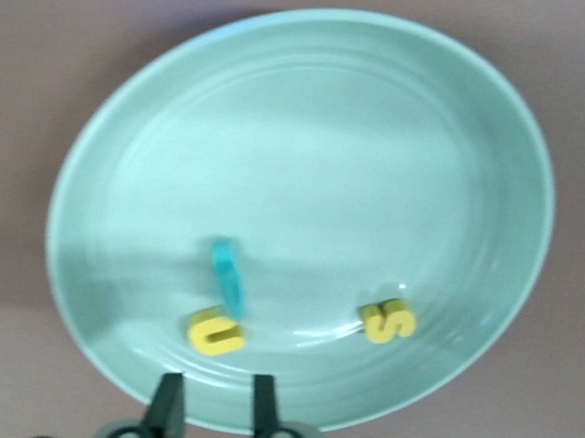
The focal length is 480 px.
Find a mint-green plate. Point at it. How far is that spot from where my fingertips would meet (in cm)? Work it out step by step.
Where the fingertips would meet: at (221, 404), depth ≈ 16.4 cm
Mint-green plate: at (368, 162), depth ≈ 19.2 cm
Forward = object depth − fingertip depth = 19.2 − 16.4 = 2.8 cm
Right of the fingertips ≈ 5.7 cm
Down from the fingertips ≈ -8.8 cm
Distance = √(forward² + right² + down²) = √(2.8² + 5.7² + (-8.8)²) = 10.9 cm
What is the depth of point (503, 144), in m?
0.18
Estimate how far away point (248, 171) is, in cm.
19.0
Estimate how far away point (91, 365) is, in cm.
24.7
